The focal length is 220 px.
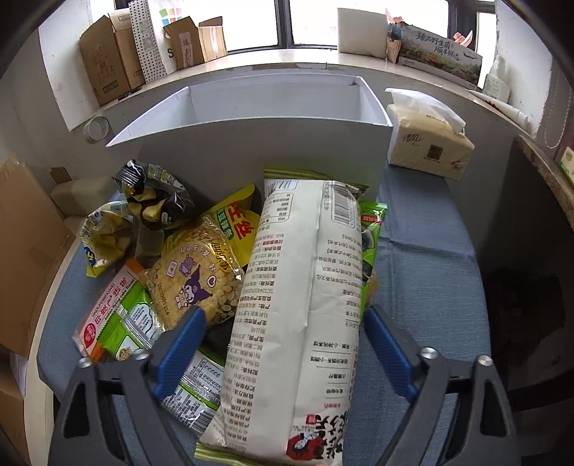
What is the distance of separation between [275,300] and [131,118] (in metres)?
0.651

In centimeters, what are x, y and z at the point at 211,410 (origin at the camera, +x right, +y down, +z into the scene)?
(-5.3, 12.0, 12.4)

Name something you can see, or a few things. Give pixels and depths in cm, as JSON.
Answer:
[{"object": "green packet", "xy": [371, 229], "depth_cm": 14.7}, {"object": "white box", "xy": [251, 143], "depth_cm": 15.9}, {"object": "long white snack pack", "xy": [305, 305], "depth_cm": 9.3}, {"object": "yellow cracker bag", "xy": [196, 280], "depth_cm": 14.9}]

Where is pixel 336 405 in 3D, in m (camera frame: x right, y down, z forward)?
(0.023, 0.068, 0.076)

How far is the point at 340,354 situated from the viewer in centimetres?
8.6

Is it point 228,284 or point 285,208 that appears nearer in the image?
point 285,208

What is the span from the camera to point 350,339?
0.298ft

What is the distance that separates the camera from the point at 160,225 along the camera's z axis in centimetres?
17.3

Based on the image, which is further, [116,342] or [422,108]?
[422,108]

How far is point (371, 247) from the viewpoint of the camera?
14.0 cm

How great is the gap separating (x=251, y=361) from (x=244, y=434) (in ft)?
0.115

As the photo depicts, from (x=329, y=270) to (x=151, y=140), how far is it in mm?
191

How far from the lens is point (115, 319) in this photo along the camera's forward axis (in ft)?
0.524

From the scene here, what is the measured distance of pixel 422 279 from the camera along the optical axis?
18.4 centimetres

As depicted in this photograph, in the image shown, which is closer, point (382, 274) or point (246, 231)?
point (246, 231)

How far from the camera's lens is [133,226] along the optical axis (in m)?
0.207

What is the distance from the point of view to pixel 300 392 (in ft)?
0.252

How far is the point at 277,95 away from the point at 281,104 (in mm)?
17
